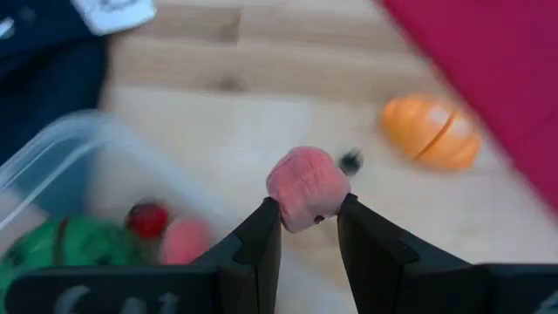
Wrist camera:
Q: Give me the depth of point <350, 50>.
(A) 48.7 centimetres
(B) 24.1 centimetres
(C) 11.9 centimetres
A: B
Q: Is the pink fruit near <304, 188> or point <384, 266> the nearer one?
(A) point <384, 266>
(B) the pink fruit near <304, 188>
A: A
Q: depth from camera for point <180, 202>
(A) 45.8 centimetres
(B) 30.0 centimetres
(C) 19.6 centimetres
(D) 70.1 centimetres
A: C
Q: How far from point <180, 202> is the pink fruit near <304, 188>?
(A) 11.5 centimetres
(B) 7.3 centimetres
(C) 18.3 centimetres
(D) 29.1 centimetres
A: A
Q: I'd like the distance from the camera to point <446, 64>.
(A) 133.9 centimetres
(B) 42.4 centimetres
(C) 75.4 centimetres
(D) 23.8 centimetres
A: D
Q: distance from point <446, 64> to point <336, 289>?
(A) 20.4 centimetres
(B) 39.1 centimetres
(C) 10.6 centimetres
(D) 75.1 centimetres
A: A
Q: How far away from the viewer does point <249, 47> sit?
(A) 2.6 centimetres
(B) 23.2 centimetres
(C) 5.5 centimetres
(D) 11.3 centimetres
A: B
